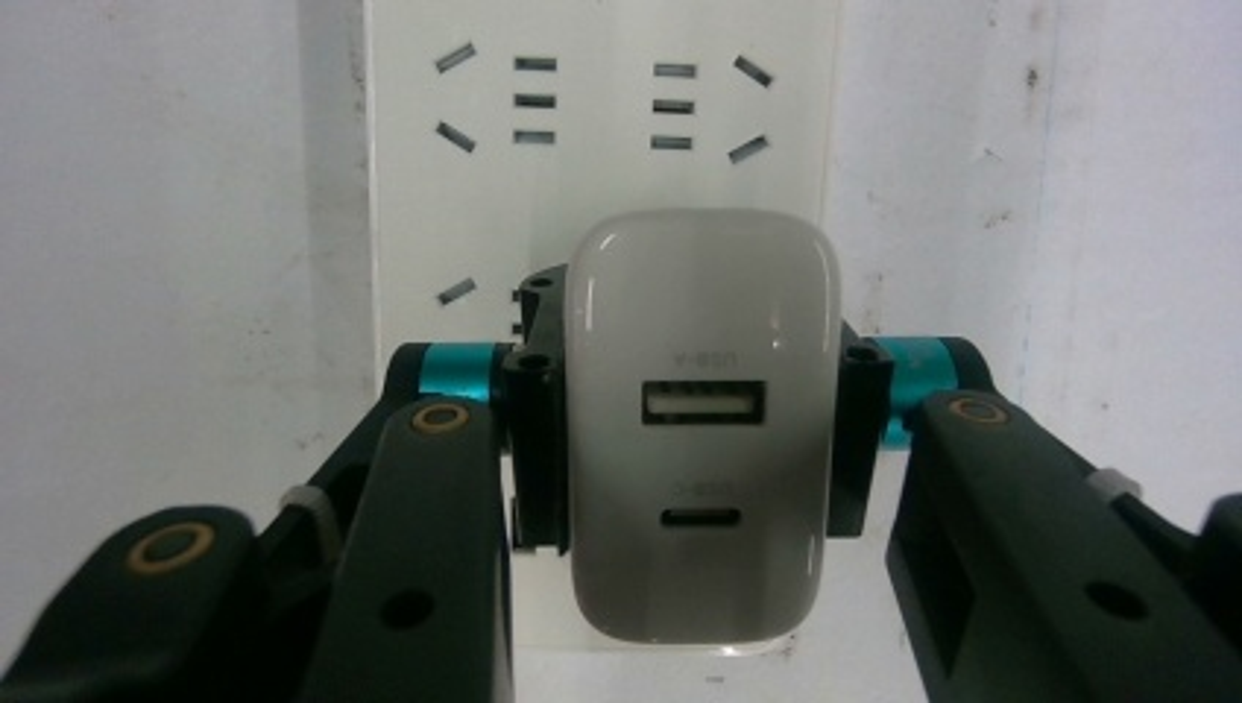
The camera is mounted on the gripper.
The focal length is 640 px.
Which lies at the greater depth: the strip or the white USB charger?
Answer:
the strip
I'm about to grab the white USB charger. How wide is it (millimetres)? A rough figure will do.
Answer:
35 millimetres
The white USB charger length (millimetres)? A rough figure will do.
Answer:
60 millimetres
